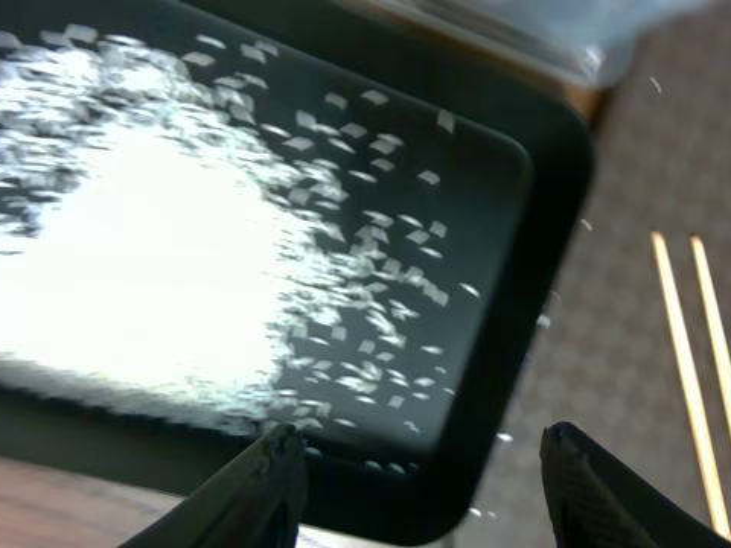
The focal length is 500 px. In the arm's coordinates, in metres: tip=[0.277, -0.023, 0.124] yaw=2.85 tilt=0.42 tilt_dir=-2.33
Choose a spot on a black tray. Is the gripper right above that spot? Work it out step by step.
Black tray: pixel (393, 509)
Where the gripper would land: (360, 324)
Offset right in the picture ≈ 0.012 m
Offset up in the picture ≈ -0.080 m
Picture right, in the arm's axes = (cos(yaw), sin(yaw)) = (cos(2.85), sin(2.85)) = (-0.958, 0.287)
Picture up, in the arm's axes = (-sin(yaw), cos(yaw)) = (-0.287, -0.958)
Move = offset right × picture right + offset up × picture up = 0.012 × (-0.958, 0.287) + (-0.080) × (-0.287, -0.958) = (0.011, 0.080) m
Goal = tip + move = (0.277, -0.023) + (0.011, 0.080) = (0.288, 0.057) m
Length of the move = √(0.011² + 0.080²) = 0.081 m
Lined up (within 0.02 m)? 0.081 ≥ 0.02, so no
